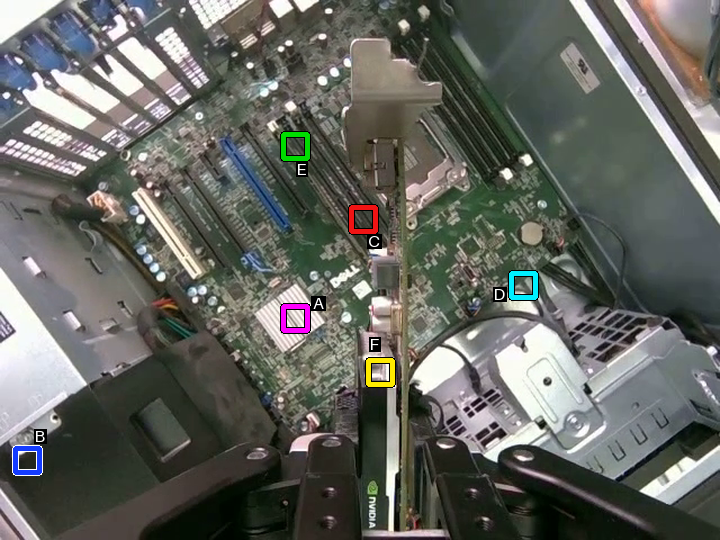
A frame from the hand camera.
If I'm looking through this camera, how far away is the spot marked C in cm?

37.1 cm.

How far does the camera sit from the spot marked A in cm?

36.7 cm.

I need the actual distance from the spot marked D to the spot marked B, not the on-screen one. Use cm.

36.6 cm.

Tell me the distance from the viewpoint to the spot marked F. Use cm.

14.0 cm.

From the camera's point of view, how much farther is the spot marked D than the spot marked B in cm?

16.1 cm.

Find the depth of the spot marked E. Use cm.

36.9 cm.

